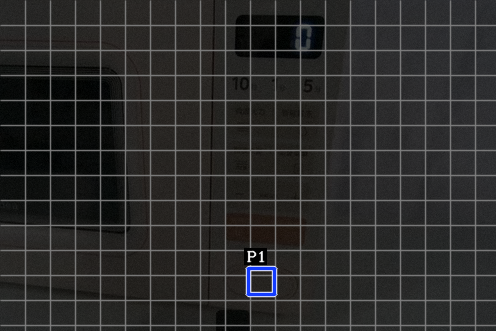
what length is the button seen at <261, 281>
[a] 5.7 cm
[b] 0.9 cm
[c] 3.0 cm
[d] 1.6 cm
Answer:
a
